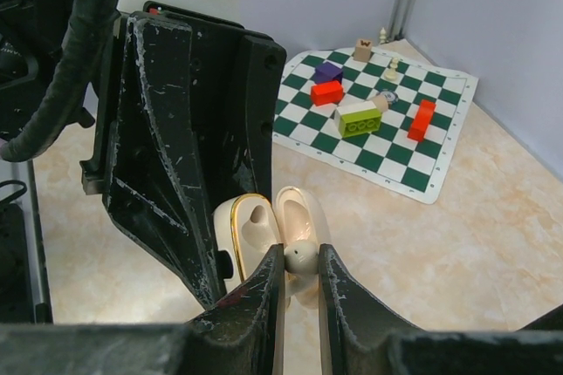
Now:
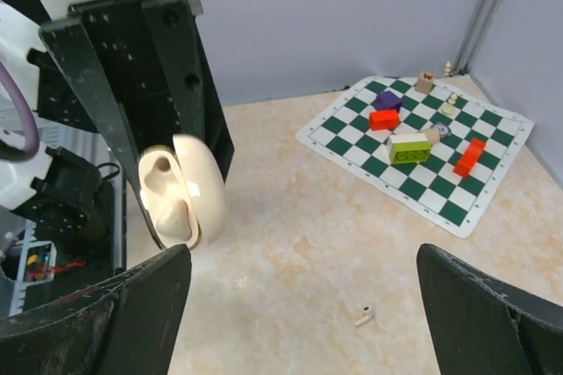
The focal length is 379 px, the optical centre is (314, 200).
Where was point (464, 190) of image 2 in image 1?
[422, 154]
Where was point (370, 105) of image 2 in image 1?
[310, 79]
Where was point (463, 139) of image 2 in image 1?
[411, 103]
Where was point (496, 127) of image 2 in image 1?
[442, 87]
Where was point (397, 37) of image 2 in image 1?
[327, 6]
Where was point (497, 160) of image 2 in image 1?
[449, 119]
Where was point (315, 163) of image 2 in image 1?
hidden
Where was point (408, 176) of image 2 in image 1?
[362, 148]
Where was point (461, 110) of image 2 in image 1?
[404, 74]
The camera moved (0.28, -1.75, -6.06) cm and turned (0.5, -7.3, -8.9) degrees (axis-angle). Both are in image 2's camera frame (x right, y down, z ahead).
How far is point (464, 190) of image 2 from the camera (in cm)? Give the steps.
In image 1: (422, 154)
Lens distortion: small
Without the rotation = (422, 154) rotated by (-0.5, 7.3, 8.9) degrees = (482, 177)
Disparity in x = 482 - 464 = 18 px
Pixels from centre = 482 - 314 = 168 px
Depth = (focal length * move right - pixels from centre * move ahead) / disparity = (379 * 0.28 - 168 * (-6.06)) / 18 = (106.12 - (-1018.08)) / 18 = 1124.2 / 18 = 62.5 cm
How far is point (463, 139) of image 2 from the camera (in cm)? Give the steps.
In image 1: (411, 103)
Lens distortion: small
Without the rotation = (411, 103) rotated by (-0.5, 7.3, 8.9) degrees = (479, 123)
Disparity in x = 479 - 463 = 16 px
Pixels from centre = 479 - 314 = 165 px
Depth = (focal length * move right - pixels from centre * move ahead) / disparity = (379 * 0.28 - 165 * (-6.06)) / 16 = (106.12 - (-999.9)) / 16 = 1106.02 / 16 = 69.1 cm
